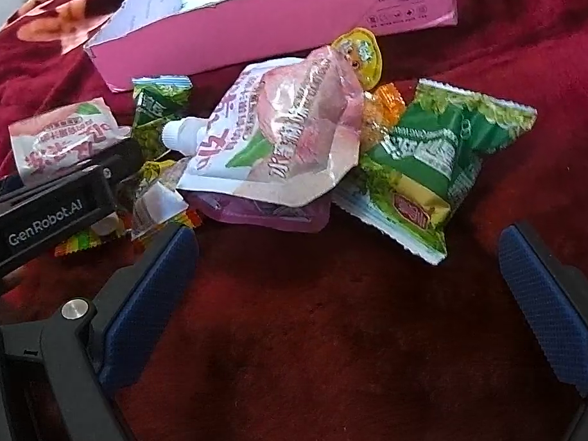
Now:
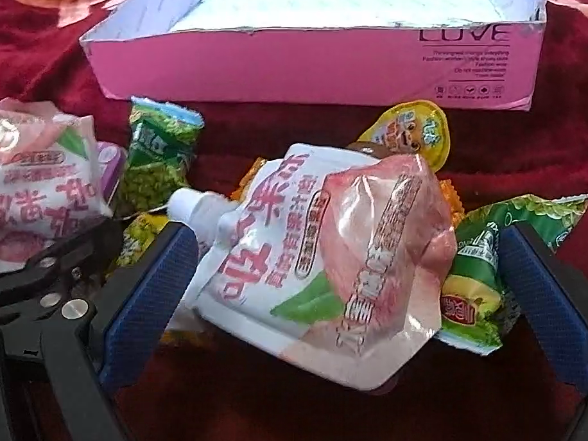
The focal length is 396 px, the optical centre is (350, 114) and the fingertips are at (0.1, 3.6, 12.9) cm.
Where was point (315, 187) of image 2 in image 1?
[255, 82]
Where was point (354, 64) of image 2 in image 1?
[297, 13]
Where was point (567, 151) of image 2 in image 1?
[492, 47]
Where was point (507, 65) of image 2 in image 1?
out of view
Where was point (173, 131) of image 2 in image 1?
[168, 94]
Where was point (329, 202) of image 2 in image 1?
[264, 87]
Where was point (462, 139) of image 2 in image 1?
[397, 56]
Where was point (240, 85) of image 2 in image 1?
[214, 51]
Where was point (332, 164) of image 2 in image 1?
[269, 68]
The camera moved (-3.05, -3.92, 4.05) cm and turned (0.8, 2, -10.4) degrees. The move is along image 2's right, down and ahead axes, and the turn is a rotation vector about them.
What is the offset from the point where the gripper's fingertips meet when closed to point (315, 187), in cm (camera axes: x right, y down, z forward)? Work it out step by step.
In image 1: (255, 82)
Lens distortion: small
Without the rotation = (255, 82) rotated by (-0.8, -2, 10.4) degrees = (247, 69)
Disparity in y = 69 - 187 = -118 px
Pixels from centre = 69 - 114 = -45 px
Depth = (focal length * move down - pixels from centre * move ahead) / disparity = (396 * (-3.92) - (-45) * 4.05) / (-118) = (-1552.32 - (-182.25)) / (-118) = -1370.07 / (-118) = 11.6 cm
Right of the camera = (x - centre x) * depth / focal length = (315 - 350) * 11.6 / 396 = -1.0 cm
Down from the camera = (y - centre y) * depth / focal length = (187 - 114) * 11.6 / 396 = 2.1 cm
From the fingertips = (right, down, depth) - fingertips = (-1.0, 2.1, 11.6) - (0.1, 3.6, 12.9) = (-1.1, -1.5, -1.3) cm
Between the fingers? maybe
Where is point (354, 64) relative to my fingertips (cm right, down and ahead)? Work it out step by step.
In image 1: (297, 13)
Lens distortion: small
Without the rotation = (297, 13) rotated by (-0.8, -2, 10.4) degrees = (302, 9)
Disparity in y = 9 - 64 = -55 px
Pixels from centre = 9 - 114 = -105 px
Depth = (focal length * move down - pixels from centre * move ahead) / disparity = (396 * (-3.92) - (-105) * 4.05) / (-55) = (-1552.32 - (-425.25)) / (-55) = -1127.07 / (-55) = 20.5 cm
Right of the camera = (x - centre x) * depth / focal length = (354 - 350) * 20.5 / 396 = 0.2 cm
Down from the camera = (y - centre y) * depth / focal length = (64 - 114) * 20.5 / 396 = -2.6 cm
From the fingertips = (right, down, depth) - fingertips = (0.2, -2.6, 20.5) - (0.1, 3.6, 12.9) = (0.1, -6.2, 7.6) cm
Between the fingers? no
